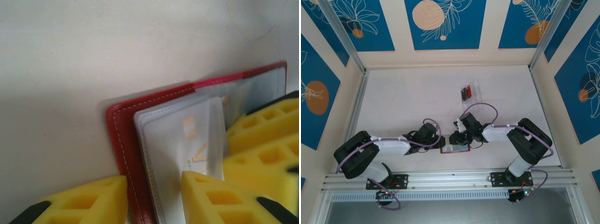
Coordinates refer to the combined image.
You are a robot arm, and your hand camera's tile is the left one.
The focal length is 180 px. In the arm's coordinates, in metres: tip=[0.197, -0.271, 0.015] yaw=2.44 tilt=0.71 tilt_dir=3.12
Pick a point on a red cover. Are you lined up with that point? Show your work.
Red cover: at (122, 140)
Where the gripper would land, going straight down: (152, 180)
Gap right in the image ≈ -0.018 m
Gap up in the image ≈ 0.023 m
Image right, in the arm's axes = (cos(yaw), sin(yaw)) = (cos(2.44), sin(2.44)) = (-0.764, 0.645)
Image up, in the arm's axes = (-sin(yaw), cos(yaw)) = (-0.645, -0.764)
Move = gap right · image right + gap up · image up = -0.018 · (-0.764, 0.645) + 0.023 · (-0.645, -0.764) = (-0.001, -0.029) m
New position = tip + move = (0.197, -0.271) + (-0.001, -0.029) = (0.196, -0.300) m
Length of the move = √((-0.001)² + (-0.029)²) = 0.029 m
Lined up (within 0.02 m)? 0.029 ≥ 0.02, so no
